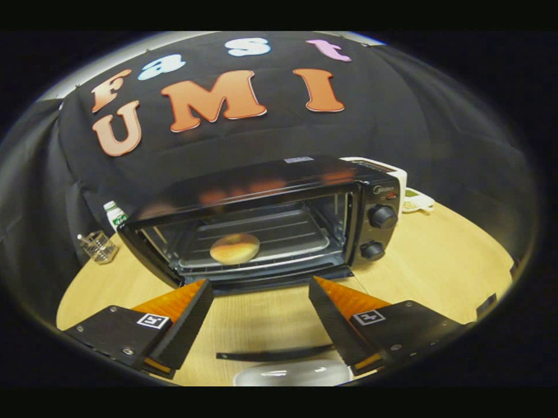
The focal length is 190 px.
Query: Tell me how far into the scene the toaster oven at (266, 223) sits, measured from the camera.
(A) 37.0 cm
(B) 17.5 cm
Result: A
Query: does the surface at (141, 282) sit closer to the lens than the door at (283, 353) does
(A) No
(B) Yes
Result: A
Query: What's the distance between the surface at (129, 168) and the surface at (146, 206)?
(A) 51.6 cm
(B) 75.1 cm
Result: B
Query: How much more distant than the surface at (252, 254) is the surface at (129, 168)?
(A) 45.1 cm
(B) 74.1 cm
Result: A
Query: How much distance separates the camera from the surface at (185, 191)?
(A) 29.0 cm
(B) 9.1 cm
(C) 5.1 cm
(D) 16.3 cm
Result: A
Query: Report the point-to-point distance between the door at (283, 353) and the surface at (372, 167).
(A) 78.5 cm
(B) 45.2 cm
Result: B
